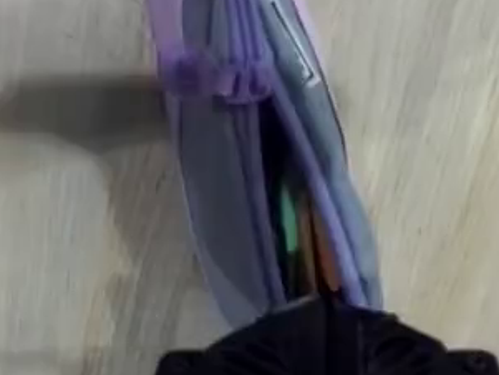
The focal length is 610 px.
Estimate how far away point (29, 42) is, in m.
0.271
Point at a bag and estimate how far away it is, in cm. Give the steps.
Location: (279, 226)
Opposite edges: (181, 164), (340, 130)
Span in the image = sqrt((340 - 181)**2 + (164 - 130)**2) = 163 px
True span ~ 6.4 cm
Depth = focal length * true span / span in the image = 610 * 6.4 / 163 = 24.0 cm
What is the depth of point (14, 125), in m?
0.280
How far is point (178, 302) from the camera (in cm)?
32.8
